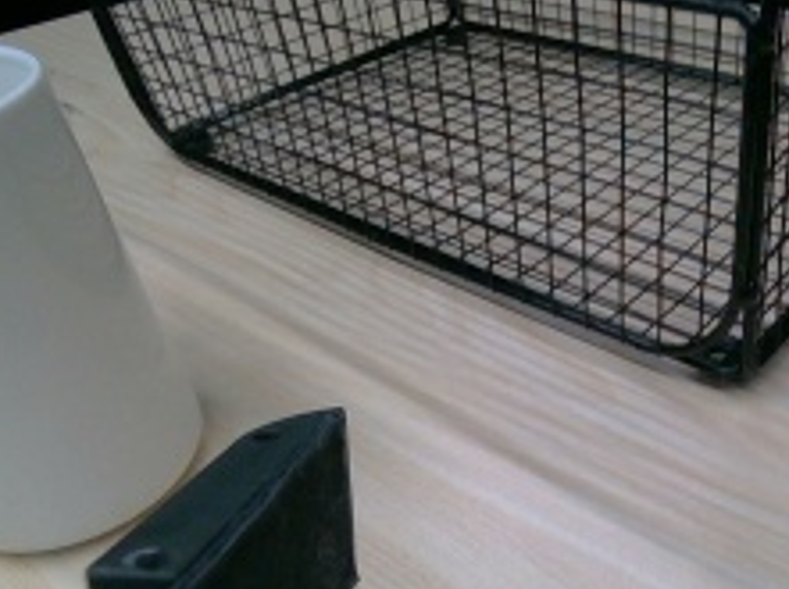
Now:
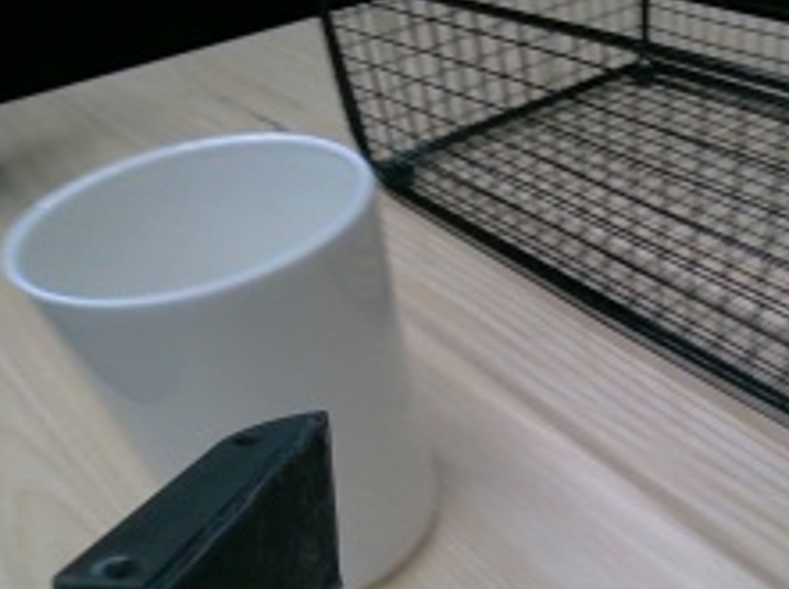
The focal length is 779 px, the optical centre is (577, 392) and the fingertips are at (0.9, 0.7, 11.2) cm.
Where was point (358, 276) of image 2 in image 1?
[48, 187]
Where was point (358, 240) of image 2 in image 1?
[21, 132]
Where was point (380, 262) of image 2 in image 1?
[82, 172]
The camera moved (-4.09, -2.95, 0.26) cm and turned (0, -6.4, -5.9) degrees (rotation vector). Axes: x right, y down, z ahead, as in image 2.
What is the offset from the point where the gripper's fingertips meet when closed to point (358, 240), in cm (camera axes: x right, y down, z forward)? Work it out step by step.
Same point in image 1: (21, 132)
Lens distortion: small
Corrected for the turn = (21, 132) rotated by (0, 6.4, 5.9) degrees = (170, 102)
Parallax in x = 170 - 358 = -188 px
Pixels from centre = 170 - 577 = -407 px
Depth = (focal length · move right - pixels from centre · move ahead) / parallax = (779 · (-4.09) - (-407) · 0.26) / (-188) = (-3186.11 - (-105.82)) / (-188) = -3080.29 / (-188) = 16.4 cm
Right of the camera = (x - centre x) · depth / focal length = (358 - 577) · 16.4 / 779 = -4.6 cm
Down from the camera = (y - centre y) · depth / focal length = (240 - 392) · 16.4 / 779 = -3.2 cm
From the fingertips = (right, down, depth) - fingertips = (-4.6, -3.2, 16.4) - (0.9, 0.7, 11.2) = (-5.5, -3.9, 5.2) cm
Would closing now pinch that exact spot? no
